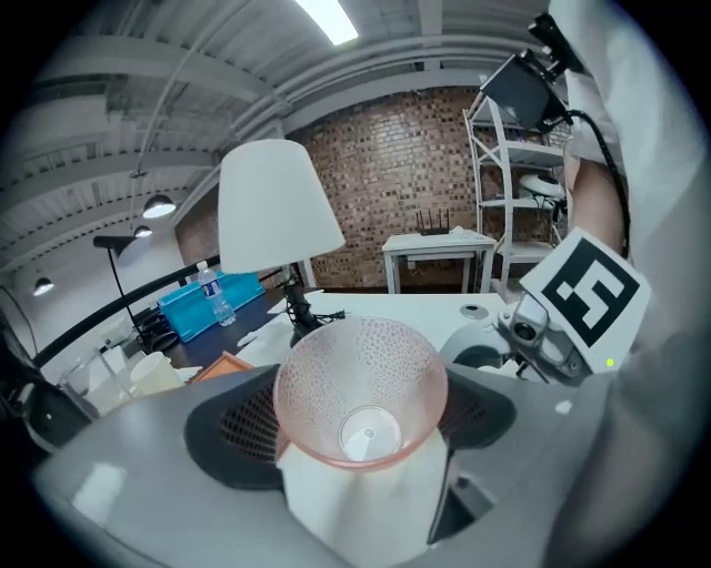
Along the viewing direction, how far away is the cup at (361, 394)? Round it. 4 inches.
between the spot at (321, 392) and the spot at (374, 166) which is further from camera Farther: the spot at (374, 166)
Estimate the distance between the camera and the spot at (341, 223). Round it. About 82 inches.
How far is the cup at (361, 394) to the spot at (432, 178)? Round it. roughly 81 inches
What's the distance to the spot at (268, 151) from the camera position? Round it. 7 inches, roughly.
